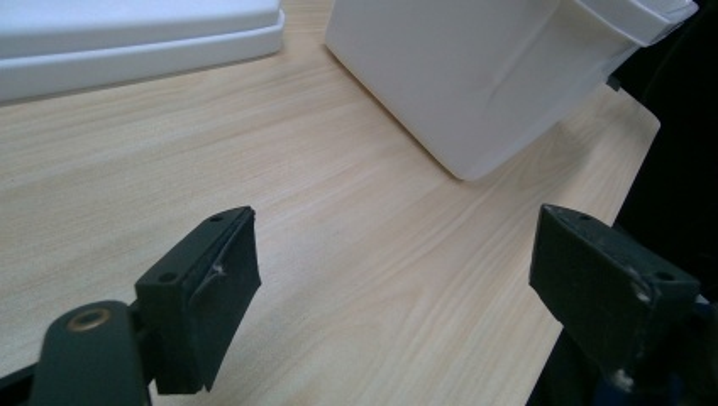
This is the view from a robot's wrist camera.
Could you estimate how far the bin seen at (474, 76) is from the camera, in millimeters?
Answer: 219 mm
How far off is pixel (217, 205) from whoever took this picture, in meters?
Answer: 0.184 m
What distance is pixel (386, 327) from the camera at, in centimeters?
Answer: 18.3 cm
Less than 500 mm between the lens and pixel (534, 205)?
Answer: yes
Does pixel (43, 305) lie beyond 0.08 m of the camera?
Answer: yes
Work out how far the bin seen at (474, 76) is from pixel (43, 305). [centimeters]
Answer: 23.3 cm
